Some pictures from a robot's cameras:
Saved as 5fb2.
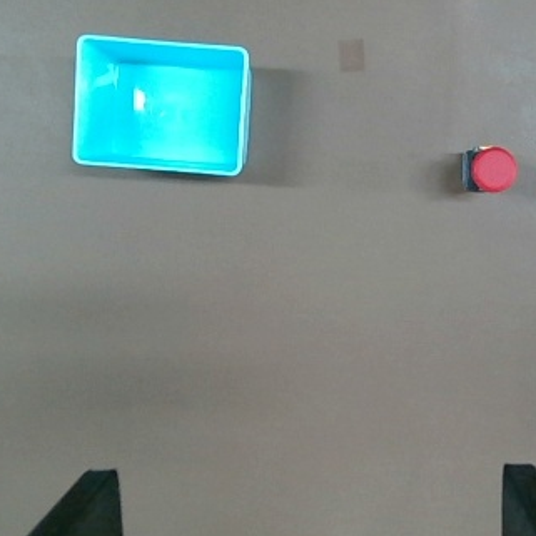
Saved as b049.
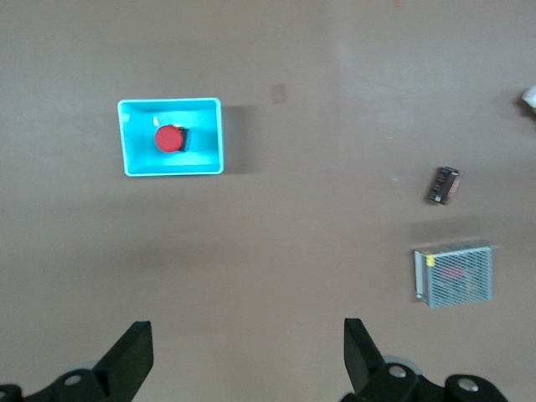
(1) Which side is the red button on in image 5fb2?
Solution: right
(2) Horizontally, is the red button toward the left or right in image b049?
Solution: left
